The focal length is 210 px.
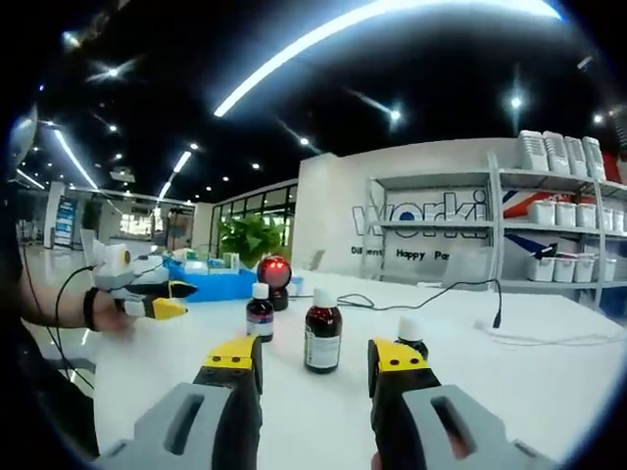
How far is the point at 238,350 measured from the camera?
0.268 ft

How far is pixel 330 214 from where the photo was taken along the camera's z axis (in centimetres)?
330.0

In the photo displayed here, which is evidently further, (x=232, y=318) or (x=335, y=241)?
(x=335, y=241)

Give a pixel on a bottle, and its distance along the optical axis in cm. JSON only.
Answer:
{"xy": [322, 332], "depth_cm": 23.3}

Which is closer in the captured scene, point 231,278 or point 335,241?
point 231,278

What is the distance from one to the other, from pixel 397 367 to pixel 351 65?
2392mm

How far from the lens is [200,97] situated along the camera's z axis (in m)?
1.946

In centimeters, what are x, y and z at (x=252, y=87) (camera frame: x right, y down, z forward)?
(-76.1, -168.6, 172.3)

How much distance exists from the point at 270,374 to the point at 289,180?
188.10 inches

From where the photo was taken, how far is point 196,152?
3.500m

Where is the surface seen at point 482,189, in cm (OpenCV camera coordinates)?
(197.0, -63.7, 193.0)

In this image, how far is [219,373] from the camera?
62 mm

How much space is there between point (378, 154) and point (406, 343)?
3.112 meters

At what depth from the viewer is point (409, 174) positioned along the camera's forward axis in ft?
6.913

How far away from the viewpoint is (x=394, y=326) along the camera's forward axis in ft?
1.376

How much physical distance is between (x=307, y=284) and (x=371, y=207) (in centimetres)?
198.1

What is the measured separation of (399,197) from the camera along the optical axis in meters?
2.652

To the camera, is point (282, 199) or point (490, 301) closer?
point (490, 301)
